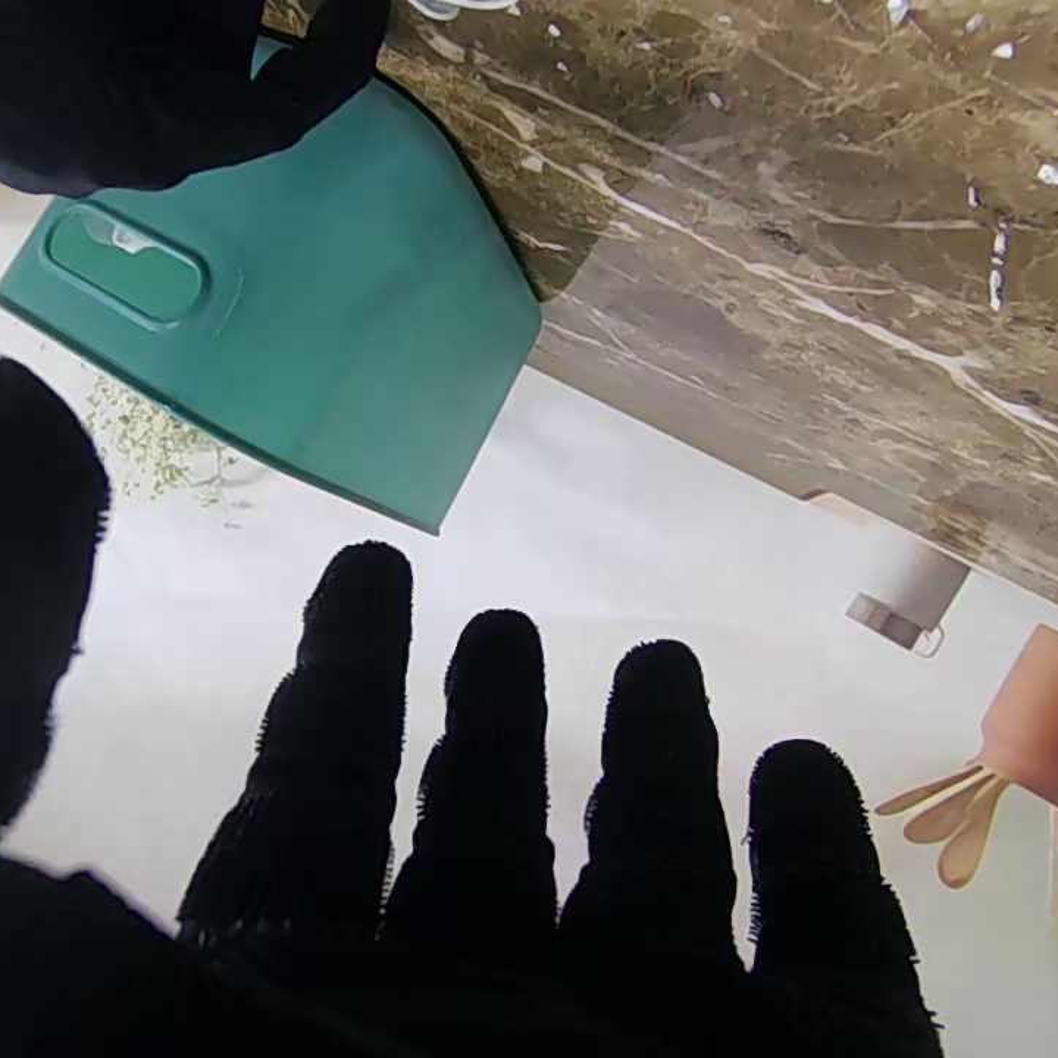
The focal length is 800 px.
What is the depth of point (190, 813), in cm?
69.0
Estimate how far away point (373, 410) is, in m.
0.348
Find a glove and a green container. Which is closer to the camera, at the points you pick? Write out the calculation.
Glove: at (80, 93), depth ~ 18.4 cm
Green container: at (296, 291), depth ~ 29.2 cm
Compare the depths: 18.4 < 29.2
Closer to the camera: glove
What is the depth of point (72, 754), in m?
0.738
